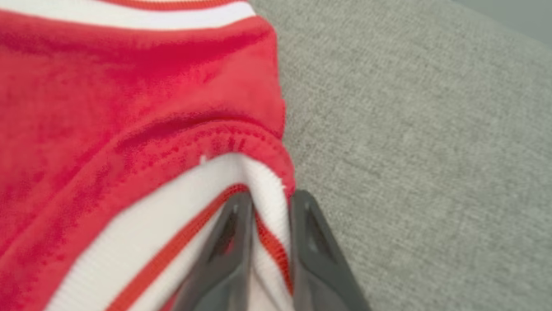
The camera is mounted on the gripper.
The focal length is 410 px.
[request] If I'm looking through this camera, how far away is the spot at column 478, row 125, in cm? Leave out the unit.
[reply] 13.5
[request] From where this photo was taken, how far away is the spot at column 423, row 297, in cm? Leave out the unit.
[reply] 10.0
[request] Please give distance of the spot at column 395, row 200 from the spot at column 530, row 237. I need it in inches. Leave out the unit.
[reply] 1.5
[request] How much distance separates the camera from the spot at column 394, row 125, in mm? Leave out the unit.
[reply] 128
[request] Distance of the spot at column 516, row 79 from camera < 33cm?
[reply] Yes
